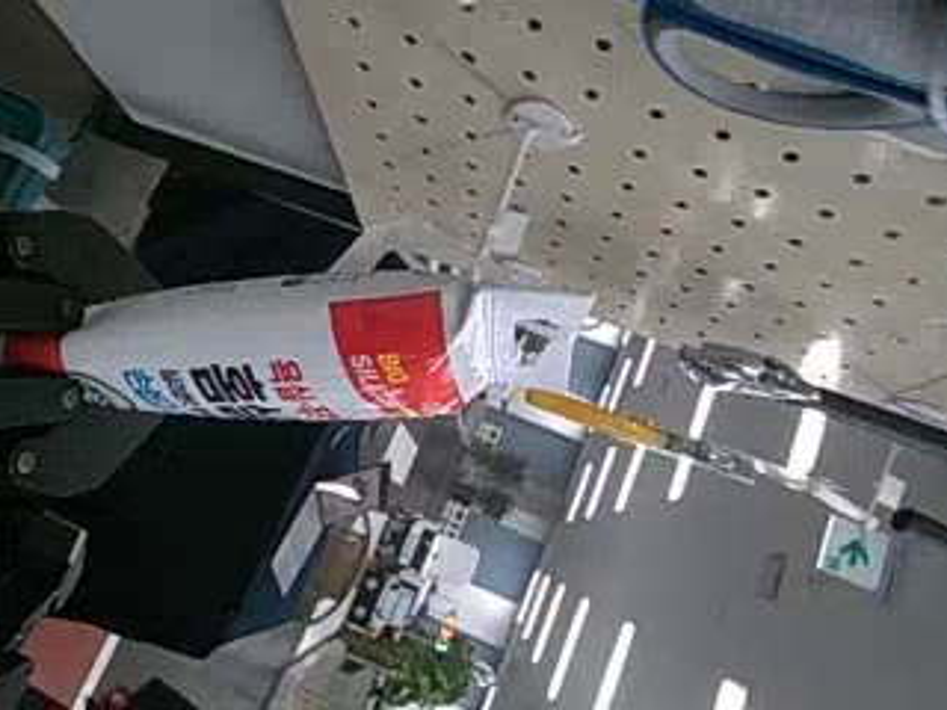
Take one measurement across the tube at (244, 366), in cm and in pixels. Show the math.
Real span: about 2.2 cm
Endpoints: (244, 282), (244, 418)
Apparent span = 418 - 282 = 136 px
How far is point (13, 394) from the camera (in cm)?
9.7
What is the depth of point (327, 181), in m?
0.54
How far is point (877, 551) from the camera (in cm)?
240.1
